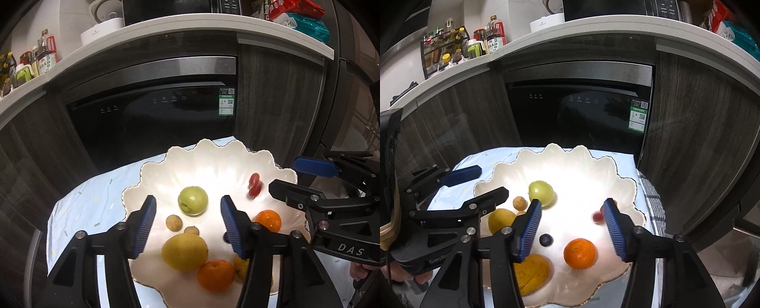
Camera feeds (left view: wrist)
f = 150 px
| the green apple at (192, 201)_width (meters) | 0.047 |
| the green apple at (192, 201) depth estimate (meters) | 0.211 |
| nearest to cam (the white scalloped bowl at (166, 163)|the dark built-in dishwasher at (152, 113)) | white scalloped bowl |
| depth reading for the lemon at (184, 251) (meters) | 0.146 |
